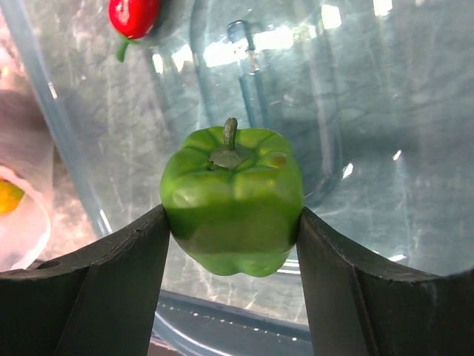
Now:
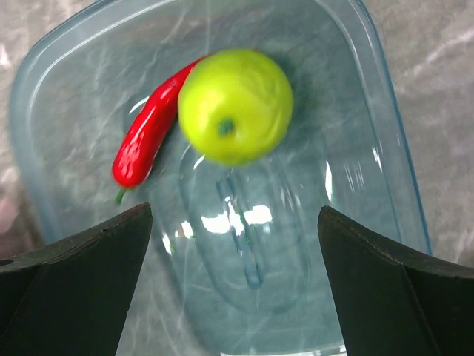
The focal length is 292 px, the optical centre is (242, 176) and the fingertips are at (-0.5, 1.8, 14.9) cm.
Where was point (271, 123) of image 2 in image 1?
out of view
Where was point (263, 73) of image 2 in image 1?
out of view
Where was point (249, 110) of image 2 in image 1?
out of view
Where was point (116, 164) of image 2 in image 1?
[113, 6]
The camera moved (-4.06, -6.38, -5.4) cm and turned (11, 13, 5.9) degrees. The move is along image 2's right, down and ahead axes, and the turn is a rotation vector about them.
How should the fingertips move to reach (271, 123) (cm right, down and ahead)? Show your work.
In image 1: out of view, so can't triangulate
Depth ~ 17.4 cm
Right of the camera = (x - centre x) * depth / focal length = (271 - 242) * 17.4 / 292 = 1.7 cm
Down from the camera = (y - centre y) * depth / focal length = (123 - 176) * 17.4 / 292 = -3.2 cm
Offset = (right, down, depth) - fingertips = (1.7, -3.2, 17.4) - (-0.5, 1.8, 14.9) = (2.2, -5.0, 2.5) cm
If I closed now, would that point be between the fingertips? no
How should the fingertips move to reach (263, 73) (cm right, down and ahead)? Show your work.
In image 1: out of view, so can't triangulate
Depth ~ 17.1 cm
Right of the camera = (x - centre x) * depth / focal length = (263 - 242) * 17.1 / 292 = 1.2 cm
Down from the camera = (y - centre y) * depth / focal length = (73 - 176) * 17.1 / 292 = -6.0 cm
Offset = (right, down, depth) - fingertips = (1.2, -6.0, 17.1) - (-0.5, 1.8, 14.9) = (1.7, -7.8, 2.2) cm
If I closed now, would that point be between the fingertips? no
